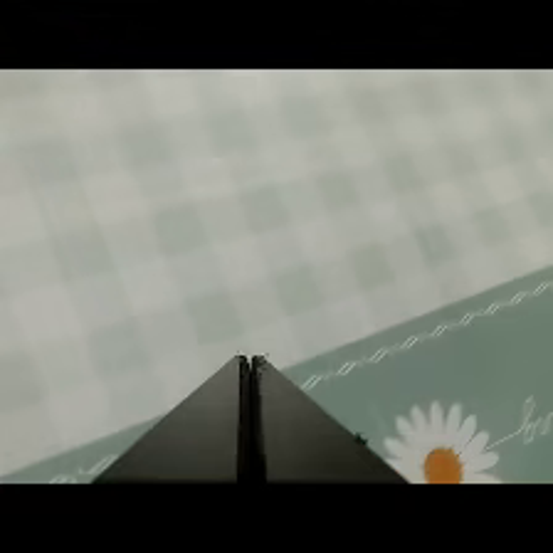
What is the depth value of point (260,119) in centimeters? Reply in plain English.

Depth: 50.6 cm.

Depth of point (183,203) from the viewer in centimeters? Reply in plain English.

Somewhere near 46.2 cm.

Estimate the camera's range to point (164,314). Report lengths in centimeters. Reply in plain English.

43.9 cm or so.

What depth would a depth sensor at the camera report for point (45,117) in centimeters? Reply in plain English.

Somewhere near 43.3 cm.

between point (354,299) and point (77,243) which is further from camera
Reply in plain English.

I'd go with point (354,299).

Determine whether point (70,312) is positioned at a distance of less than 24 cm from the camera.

no

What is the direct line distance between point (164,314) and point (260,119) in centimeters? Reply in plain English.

approx 19.1 cm

